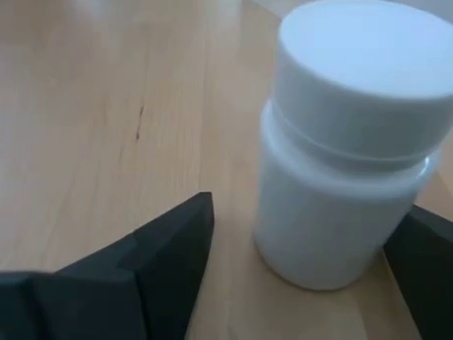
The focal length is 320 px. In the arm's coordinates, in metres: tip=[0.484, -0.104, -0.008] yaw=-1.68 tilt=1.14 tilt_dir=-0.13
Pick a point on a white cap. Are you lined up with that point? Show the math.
White cap: pixel (380, 64)
Spot straight below the gripper: (297, 215)
Offset right in the image ≈ 0.003 m
Offset up in the image ≈ -0.019 m, ignoring height (the point only appears above the landing spot because of the viewpoint)
Image right, in the arm's axes = (cos(yaw), sin(yaw)) = (cos(-1.68), sin(-1.68)) = (-0.109, -0.994)
Image up, in the arm's axes = (-sin(yaw), cos(yaw)) = (0.994, -0.109)
Move = offset right × image right + offset up × image up = 0.003 × (-0.109, -0.994) + (-0.019) × (0.994, -0.109) = (-0.019, -0.001) m
Goal = tip + move = (0.484, -0.104) + (-0.019, -0.001) = (0.465, -0.105) m
Length of the move = √((-0.019)² + (-0.001)²) = 0.019 m
Lined up (within 0.02 m)? 0.019 < 0.02, so yes
